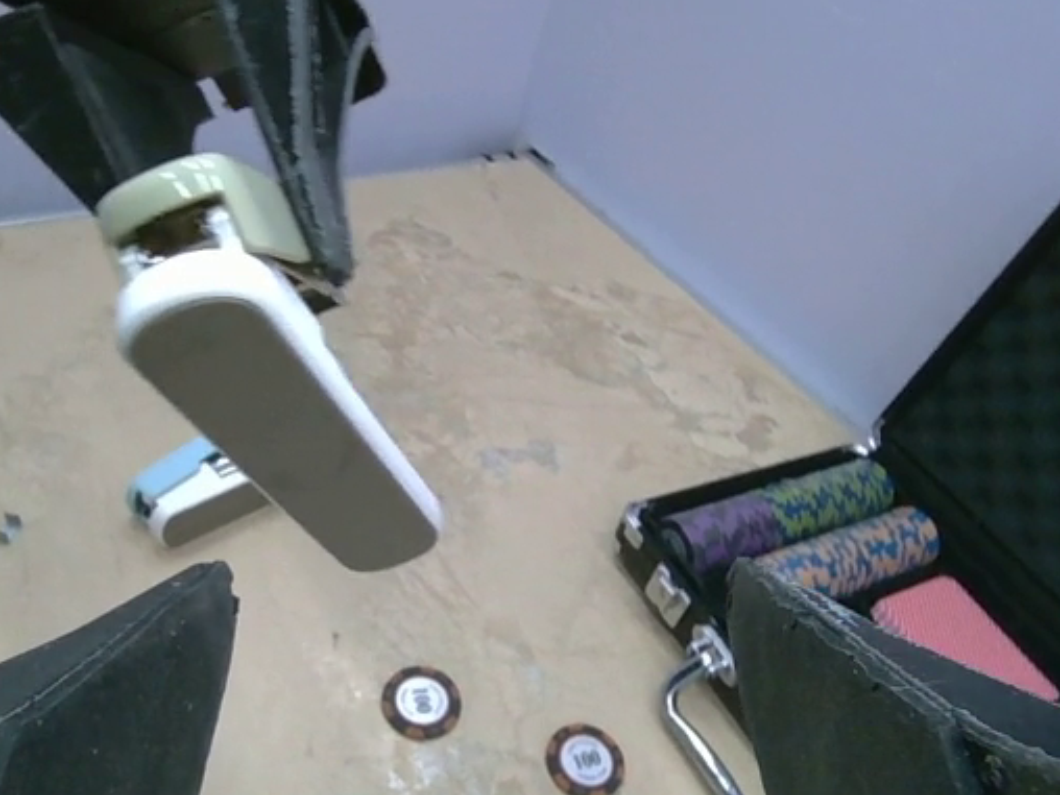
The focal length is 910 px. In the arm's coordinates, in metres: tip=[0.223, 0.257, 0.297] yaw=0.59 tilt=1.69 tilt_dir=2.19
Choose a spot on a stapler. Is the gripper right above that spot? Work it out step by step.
Stapler: pixel (274, 407)
Going straight down, the gripper lands: below the image
Error right in the image ≈ -0.040 m
Error up in the image ≈ 0.043 m
Image right, in the arm's axes = (cos(yaw), sin(yaw)) = (cos(0.59), sin(0.59)) = (0.831, 0.556)
Image up, in the arm's axes = (-sin(yaw), cos(yaw)) = (-0.556, 0.831)
Move = error right × image right + error up × image up = -0.040 × (0.831, 0.556) + 0.043 × (-0.556, 0.831) = (-0.057, 0.013) m
Target = tip + move = (0.223, 0.257) + (-0.057, 0.013) = (0.166, 0.270) m
Distance to move = √((-0.057)² + 0.013²) = 0.058 m
Lined up (within 0.02 m)? 0.058 ≥ 0.02, so no
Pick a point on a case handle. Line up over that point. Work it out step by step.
Case handle: pixel (712, 766)
Going straight down, the gripper lands: below the image
Error right in the image ≈ 0.169 m
Error up in the image ≈ 0.154 m
Image right, in the arm's axes = (cos(yaw), sin(yaw)) = (cos(0.59), sin(0.59)) = (0.831, 0.556)
Image up, in the arm's axes = (-sin(yaw), cos(yaw)) = (-0.556, 0.831)
Move = error right × image right + error up × image up = 0.169 × (0.831, 0.556) + 0.154 × (-0.556, 0.831) = (0.055, 0.222) m
Target = tip + move = (0.223, 0.257) + (0.055, 0.222) = (0.278, 0.479) m
Distance to move = √(0.055² + 0.222²) = 0.229 m
Lined up to begin with (within 0.02 m)? 0.229 ≥ 0.02, so no
